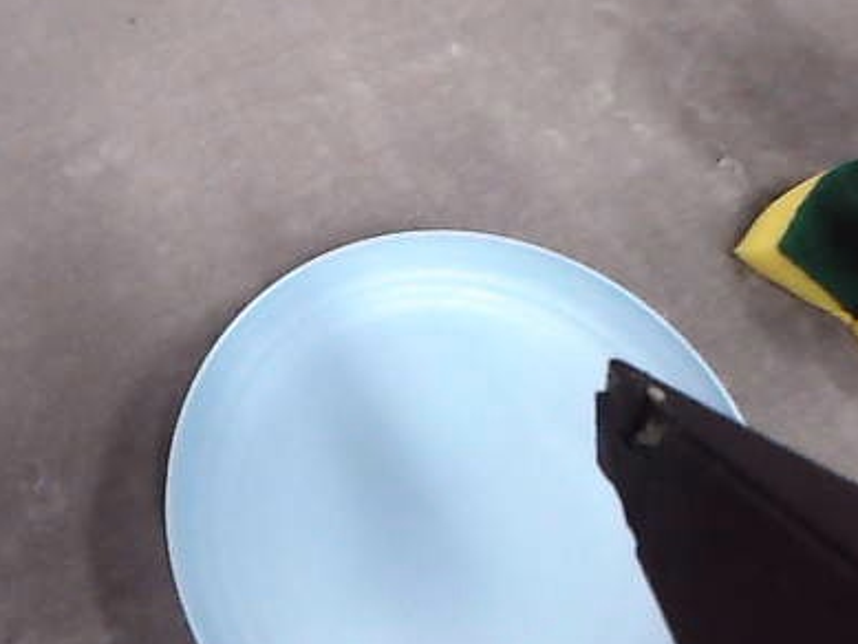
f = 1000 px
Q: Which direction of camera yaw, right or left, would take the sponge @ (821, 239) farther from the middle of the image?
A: left
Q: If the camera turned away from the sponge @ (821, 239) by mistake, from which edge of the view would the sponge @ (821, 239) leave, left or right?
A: right
